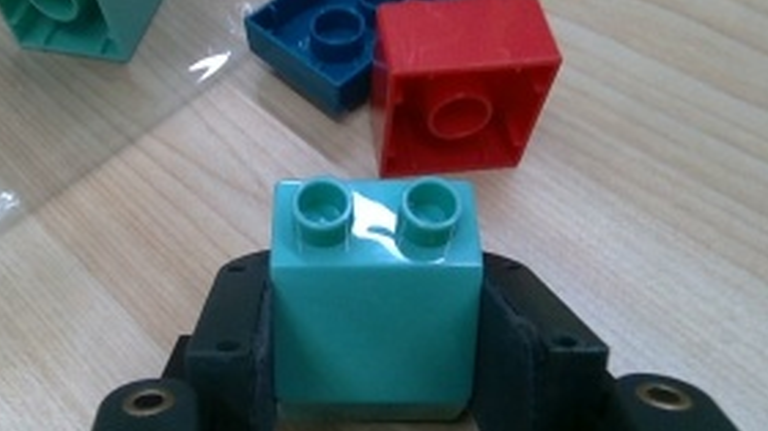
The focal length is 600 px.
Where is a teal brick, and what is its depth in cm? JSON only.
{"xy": [374, 297], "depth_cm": 8.2}
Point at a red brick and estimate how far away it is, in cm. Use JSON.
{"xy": [464, 67], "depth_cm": 10.7}
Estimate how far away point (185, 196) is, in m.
0.133
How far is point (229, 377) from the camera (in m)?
0.066
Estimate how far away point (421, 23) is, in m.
0.112
